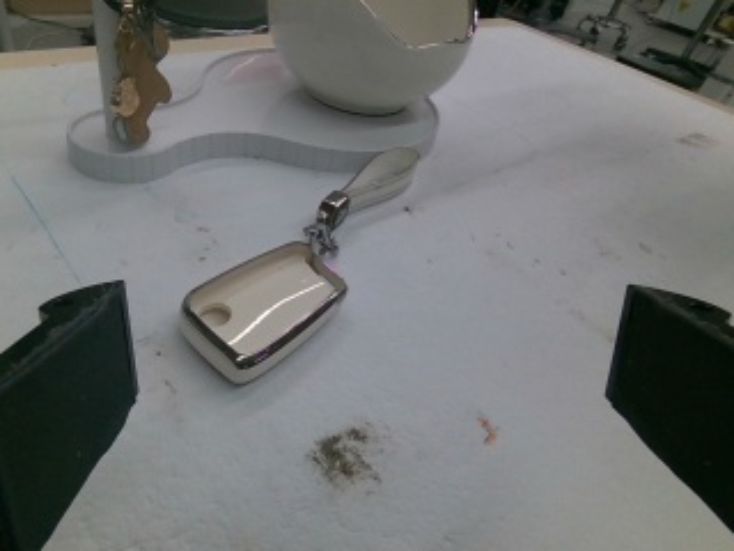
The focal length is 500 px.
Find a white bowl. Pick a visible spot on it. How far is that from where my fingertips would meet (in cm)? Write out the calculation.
Where the fingertips would meet: at (364, 308), depth ~ 11.4 cm
White bowl: at (372, 51), depth ~ 28.4 cm
Forward = object depth - fingertip depth = 28.4 - 11.4 = 17.0 cm
Right of the fingertips ~ 2.0 cm
Down from the fingertips ~ -13.6 cm
Distance = sqrt(forward**2 + right**2 + down**2) = sqrt(17.0**2 + 2.0**2 + (-13.6)**2) = 21.9 cm
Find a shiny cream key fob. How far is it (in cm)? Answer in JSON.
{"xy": [262, 306], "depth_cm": 19.5}
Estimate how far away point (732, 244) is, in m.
0.317
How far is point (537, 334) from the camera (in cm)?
22.5
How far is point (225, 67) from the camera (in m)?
0.365
